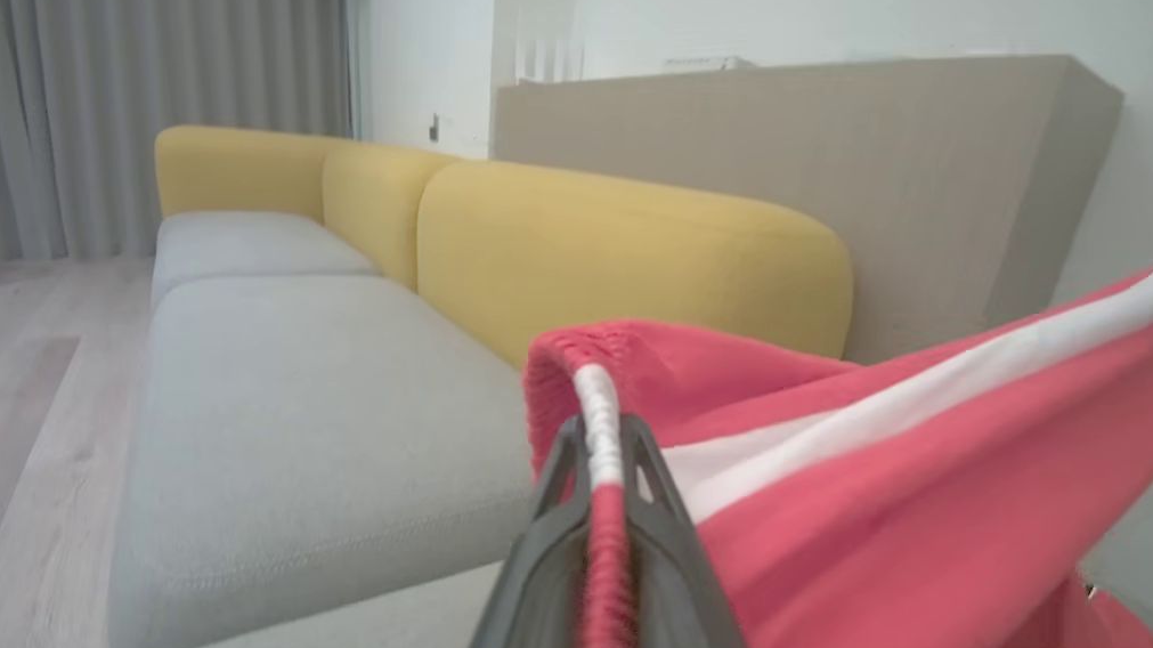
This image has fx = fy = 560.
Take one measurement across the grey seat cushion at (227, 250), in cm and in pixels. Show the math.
Physical size ~ 59.7 cm
Edge pixels: (155, 261), (335, 235)
Apparent size = sqrt((335 - 155)**2 + (261 - 235)**2) = 182 px
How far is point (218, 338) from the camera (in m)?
0.94
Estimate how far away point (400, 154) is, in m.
1.75
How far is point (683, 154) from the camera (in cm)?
111.3
